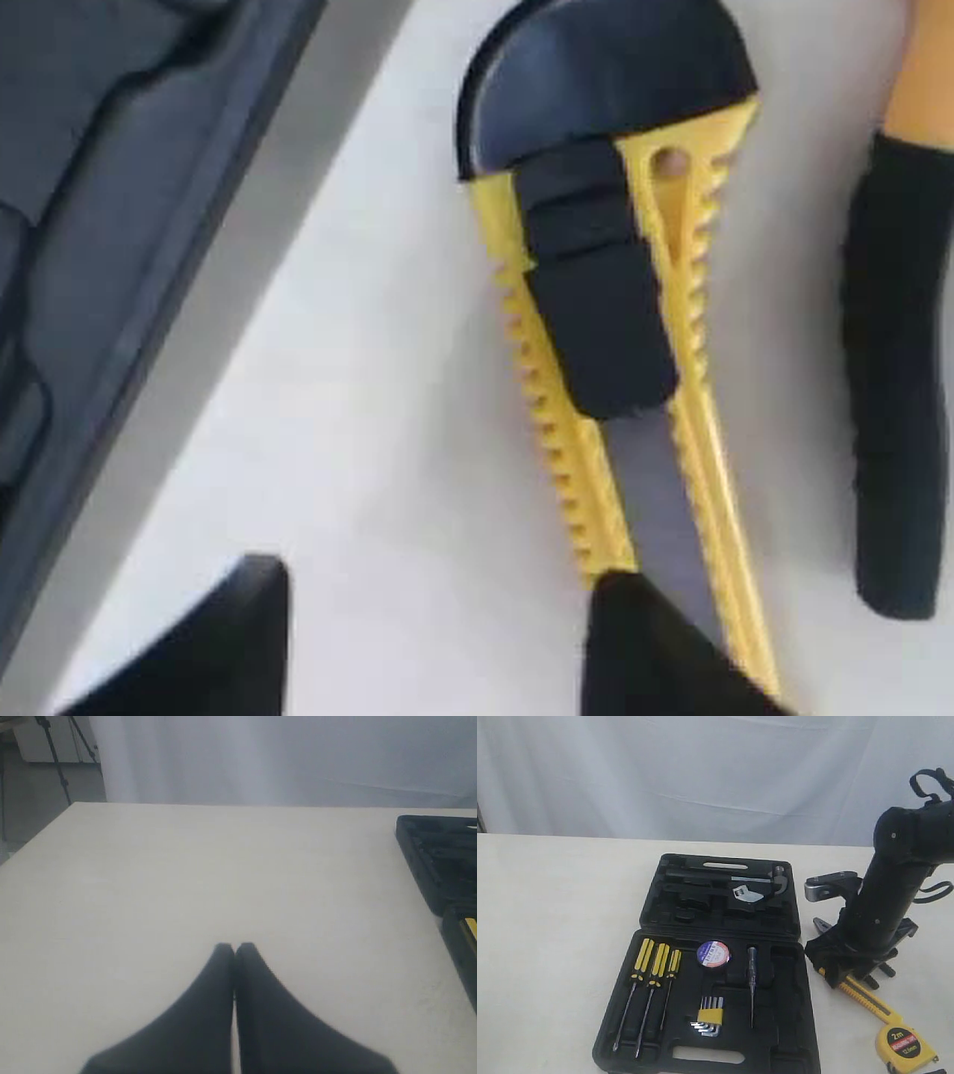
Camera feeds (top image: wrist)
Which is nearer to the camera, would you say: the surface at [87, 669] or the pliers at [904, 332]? the pliers at [904, 332]
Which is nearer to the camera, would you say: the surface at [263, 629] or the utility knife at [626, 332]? the surface at [263, 629]
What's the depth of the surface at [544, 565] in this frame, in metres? 0.163 m
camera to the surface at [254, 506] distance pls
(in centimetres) 16.3 cm
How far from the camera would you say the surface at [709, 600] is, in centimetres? 15.3 cm
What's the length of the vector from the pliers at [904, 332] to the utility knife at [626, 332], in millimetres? 34 mm
